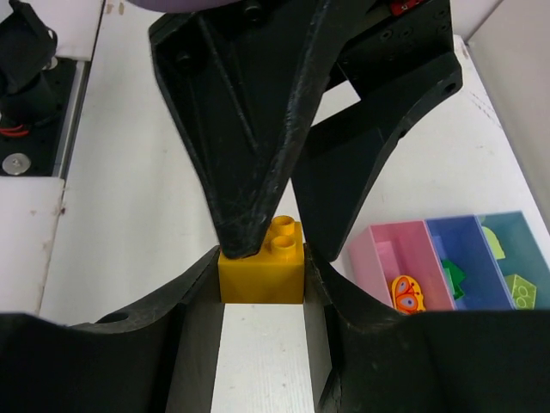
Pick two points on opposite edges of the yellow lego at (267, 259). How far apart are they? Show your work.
Actual span ≈ 3.1 cm
Endpoints: (219, 259), (303, 259)
Span in the image = 303 − 219 = 84 px
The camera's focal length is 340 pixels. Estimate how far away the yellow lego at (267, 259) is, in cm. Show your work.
Depth = focal length × actual span / span in the image = 340 × 3.1 / 84 = 12.5 cm
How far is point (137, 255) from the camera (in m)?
0.40
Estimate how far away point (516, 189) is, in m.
0.55
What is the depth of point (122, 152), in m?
0.45
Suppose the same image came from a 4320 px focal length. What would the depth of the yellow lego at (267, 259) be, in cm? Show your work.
Depth = focal length × actual span / span in the image = 4320 × 3.1 / 84 = 159.4 cm
